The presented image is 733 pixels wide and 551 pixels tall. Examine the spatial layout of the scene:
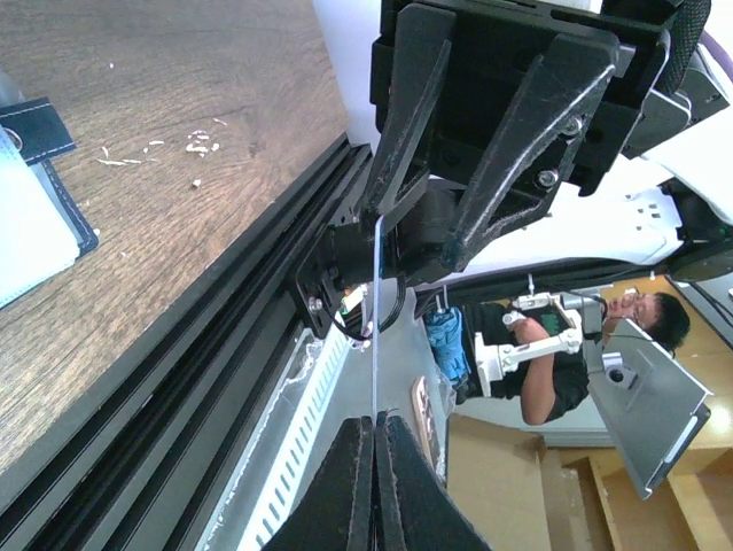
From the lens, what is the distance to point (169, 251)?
0.256 m

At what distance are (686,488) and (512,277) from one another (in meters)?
2.639

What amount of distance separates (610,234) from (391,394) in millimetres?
324

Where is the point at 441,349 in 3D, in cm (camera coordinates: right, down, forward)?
(14.4, 14.3, 86.4)

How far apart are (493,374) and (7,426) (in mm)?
1403

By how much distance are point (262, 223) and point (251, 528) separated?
21.7cm

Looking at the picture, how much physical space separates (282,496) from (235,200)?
0.214 metres

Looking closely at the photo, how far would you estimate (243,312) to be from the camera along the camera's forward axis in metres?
0.313

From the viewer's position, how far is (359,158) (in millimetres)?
636

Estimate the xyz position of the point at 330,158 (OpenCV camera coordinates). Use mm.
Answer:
(-43, -142, 551)

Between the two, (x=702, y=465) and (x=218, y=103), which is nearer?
(x=218, y=103)

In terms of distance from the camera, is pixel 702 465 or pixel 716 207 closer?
pixel 716 207

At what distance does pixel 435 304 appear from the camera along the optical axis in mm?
801

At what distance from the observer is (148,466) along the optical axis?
21.1 cm

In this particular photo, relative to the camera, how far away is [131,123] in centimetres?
24.7

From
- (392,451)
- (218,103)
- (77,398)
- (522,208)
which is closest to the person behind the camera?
(392,451)

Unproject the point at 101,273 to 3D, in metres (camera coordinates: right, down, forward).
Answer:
(-0.124, -0.001, 0.210)

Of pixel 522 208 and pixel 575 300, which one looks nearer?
pixel 522 208

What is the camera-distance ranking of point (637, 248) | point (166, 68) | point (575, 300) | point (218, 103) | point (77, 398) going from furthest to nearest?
1. point (575, 300)
2. point (637, 248)
3. point (218, 103)
4. point (166, 68)
5. point (77, 398)

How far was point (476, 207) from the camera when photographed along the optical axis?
121mm

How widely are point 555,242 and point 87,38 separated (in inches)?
14.55

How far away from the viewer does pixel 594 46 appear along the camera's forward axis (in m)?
0.133

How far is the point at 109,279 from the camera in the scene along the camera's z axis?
0.215 metres
